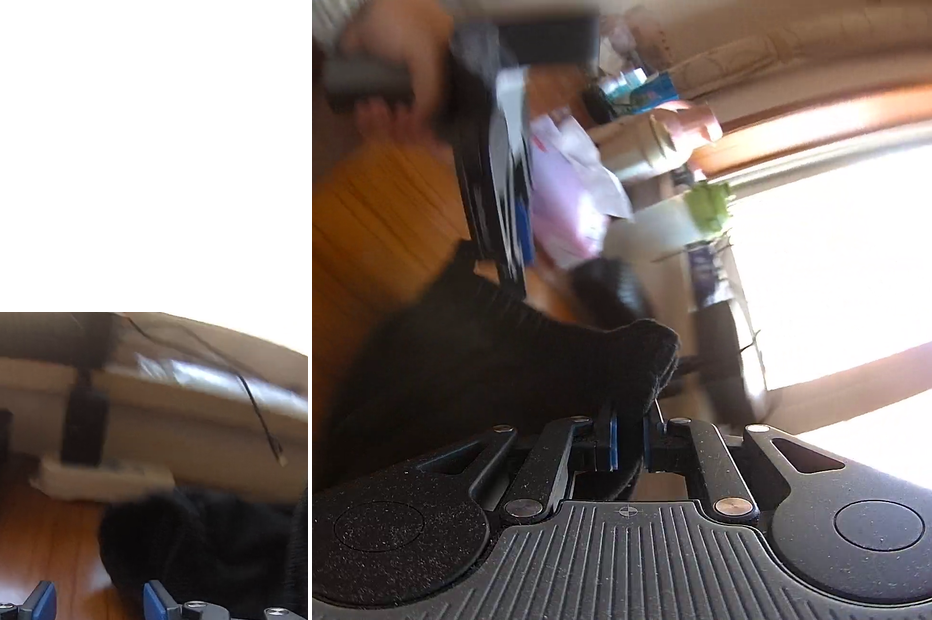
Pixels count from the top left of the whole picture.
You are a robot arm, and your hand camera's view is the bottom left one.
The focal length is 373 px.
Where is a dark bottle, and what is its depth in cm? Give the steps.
Location: (86, 421)
Endpoints: (79, 464), (91, 381)
Span in the image = √((91 − 79)² + (464 − 381)²) = 84 px
Actual span ≈ 7.9 cm
Depth = focal length × actual span / span in the image = 373 × 7.9 / 84 = 35.1 cm
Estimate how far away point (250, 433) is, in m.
0.412
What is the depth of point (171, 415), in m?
0.385
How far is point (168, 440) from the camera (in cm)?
40.9
